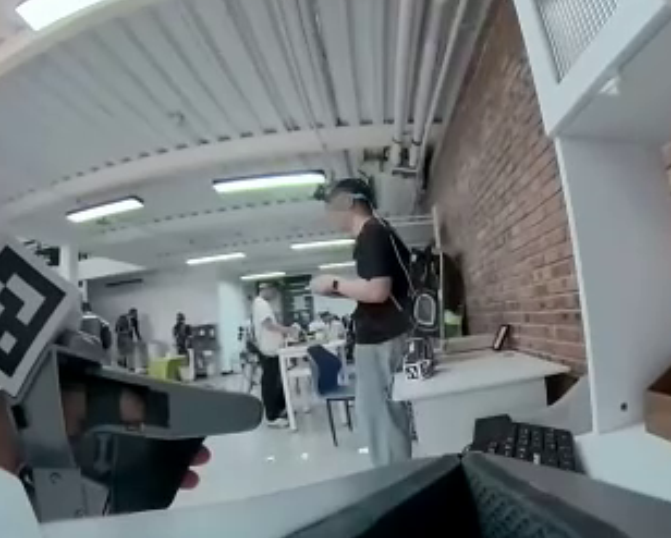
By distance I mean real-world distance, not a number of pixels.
How far is the spot at (269, 11) away from the spot at (486, 316)?
Answer:
approx 2.43 m
Checking: how far is the spot at (282, 7) from the spot at (334, 68)?
Answer:
Approximately 0.71 m.
What depth does the camera see the spot at (334, 68) at?
Answer:
Somewhere near 2.54 m.
How much distance separates the camera from the spot at (571, 303)?
Answer:
Close to 0.86 m.
How much distance separates the camera from the spot at (399, 412)?
Answer:
Depth: 1.36 m.
Which lies at a shorter distance from the camera: the spot at (282, 7) or the spot at (587, 277)?
Answer:
The spot at (587, 277) is the nearer one.
